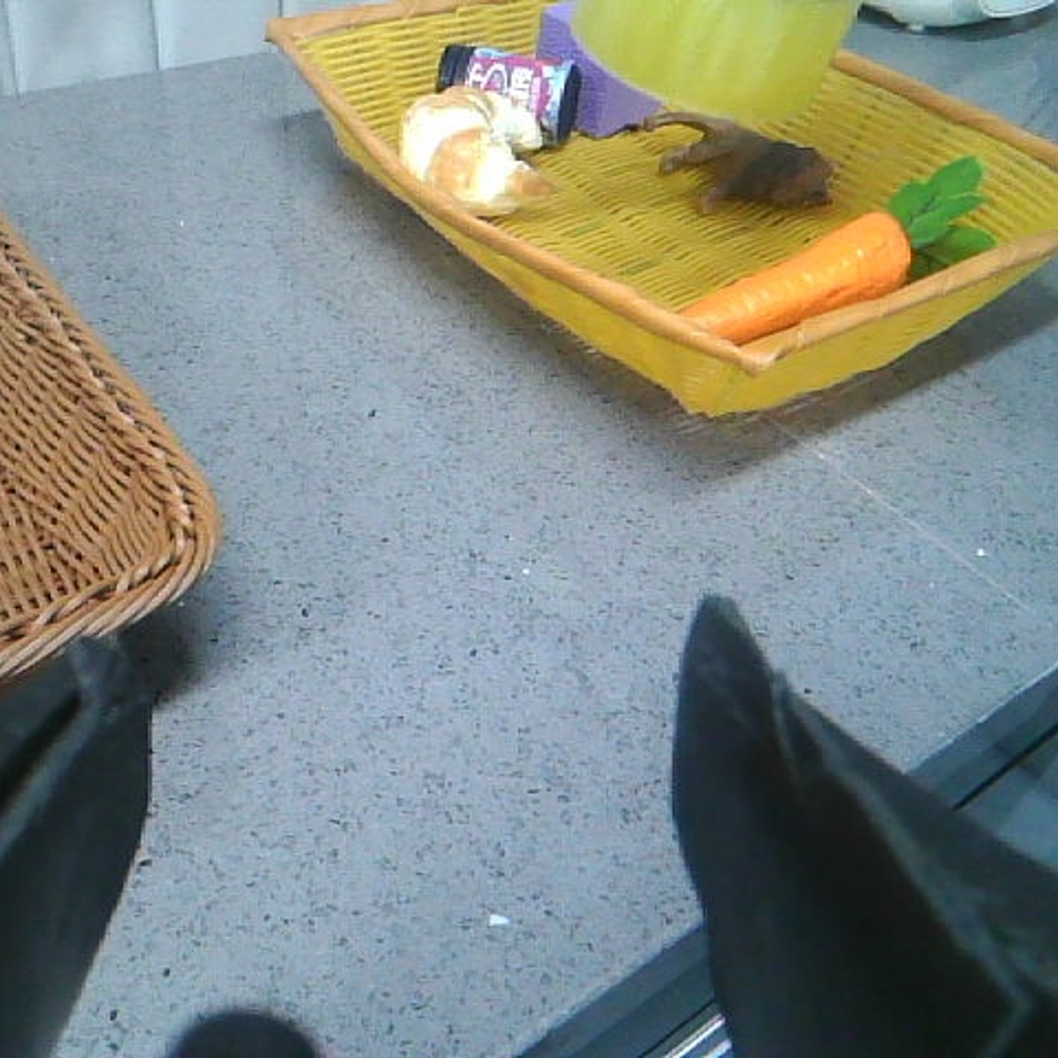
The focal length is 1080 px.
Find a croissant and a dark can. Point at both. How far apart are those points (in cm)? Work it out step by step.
Croissant: at (461, 133), depth ~ 56.4 cm
Dark can: at (545, 87), depth ~ 62.3 cm
Offset across the image ~ 6.7 cm
Depth offset = 62.3 - 56.4 = 5.9 cm
Total distance = sqrt(offset across the image**2 + depth offset**2) = sqrt(6.7**2 + 5.9**2) = 8.9 cm
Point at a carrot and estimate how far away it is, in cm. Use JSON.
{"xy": [898, 243], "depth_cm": 50.3}
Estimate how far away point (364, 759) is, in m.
0.342
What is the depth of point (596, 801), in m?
0.336
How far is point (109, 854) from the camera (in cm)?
10.0
